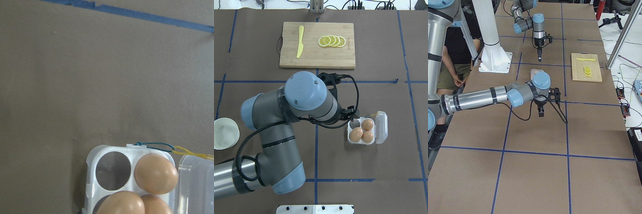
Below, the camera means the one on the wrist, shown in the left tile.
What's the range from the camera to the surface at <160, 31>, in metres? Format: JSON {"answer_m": 0.294}
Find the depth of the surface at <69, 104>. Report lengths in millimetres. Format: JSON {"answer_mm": 246}
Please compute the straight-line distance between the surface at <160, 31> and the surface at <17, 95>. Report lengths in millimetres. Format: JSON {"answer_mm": 208}
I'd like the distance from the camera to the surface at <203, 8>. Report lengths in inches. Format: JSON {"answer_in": 12.7}
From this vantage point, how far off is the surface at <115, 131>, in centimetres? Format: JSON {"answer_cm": 26.3}
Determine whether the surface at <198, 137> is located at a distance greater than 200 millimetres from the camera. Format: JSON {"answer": true}
